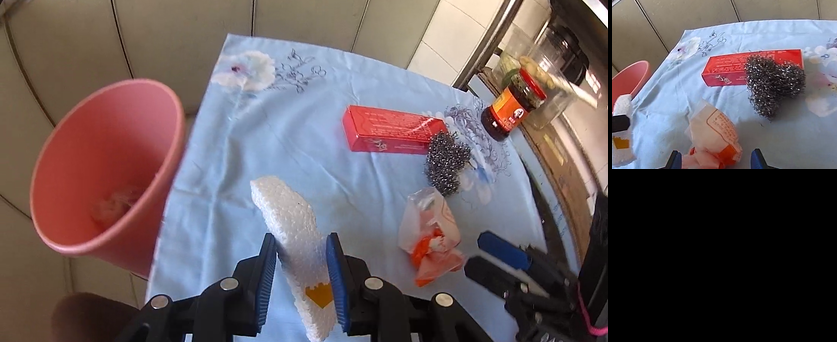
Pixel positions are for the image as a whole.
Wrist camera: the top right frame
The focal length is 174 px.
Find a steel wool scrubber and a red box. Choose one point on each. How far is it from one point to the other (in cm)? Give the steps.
Steel wool scrubber: at (774, 84), depth ~ 16.5 cm
Red box: at (727, 66), depth ~ 22.8 cm
Gap across the image ~ 5.4 cm
Depth gap = 22.8 - 16.5 = 6.3 cm
Straight-line distance = sqrt(gap across the image**2 + depth gap**2) = sqrt(5.4**2 + 6.3**2) = 8.3 cm
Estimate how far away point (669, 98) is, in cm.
27.8
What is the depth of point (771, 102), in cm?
16.4
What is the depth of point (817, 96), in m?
0.173
